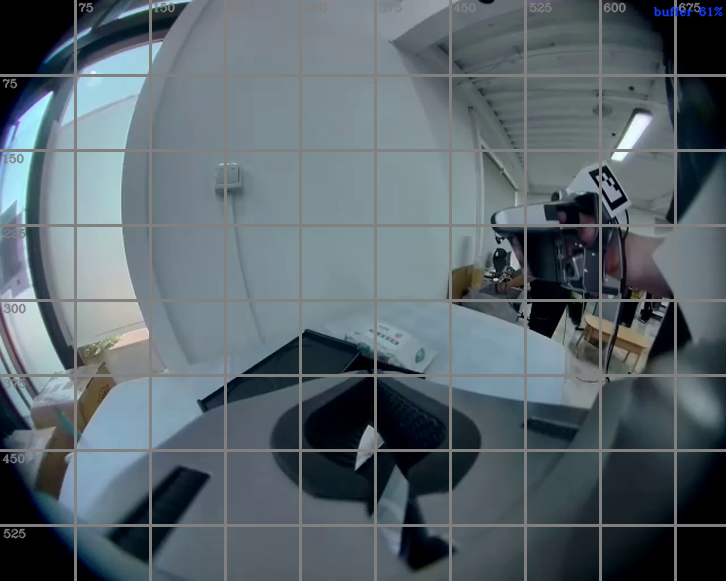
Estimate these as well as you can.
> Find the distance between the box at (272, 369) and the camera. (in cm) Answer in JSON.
{"answer_cm": 26}
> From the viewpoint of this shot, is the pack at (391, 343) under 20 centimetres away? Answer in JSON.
{"answer": false}
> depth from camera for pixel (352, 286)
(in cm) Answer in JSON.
{"answer_cm": 77}
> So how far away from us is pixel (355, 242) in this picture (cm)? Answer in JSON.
{"answer_cm": 73}
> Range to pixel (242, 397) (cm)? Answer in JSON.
{"answer_cm": 20}
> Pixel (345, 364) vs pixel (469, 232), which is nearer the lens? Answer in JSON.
{"answer": "pixel (345, 364)"}
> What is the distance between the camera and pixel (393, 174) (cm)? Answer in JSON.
{"answer_cm": 76}
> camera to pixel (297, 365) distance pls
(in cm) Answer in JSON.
{"answer_cm": 27}
